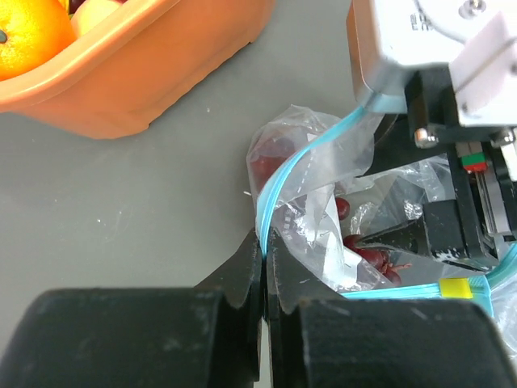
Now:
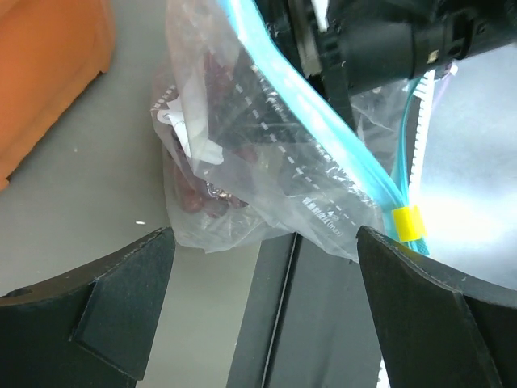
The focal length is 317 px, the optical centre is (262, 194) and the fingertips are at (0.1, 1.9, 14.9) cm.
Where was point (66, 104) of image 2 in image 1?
[215, 66]
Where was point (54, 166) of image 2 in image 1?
[187, 121]
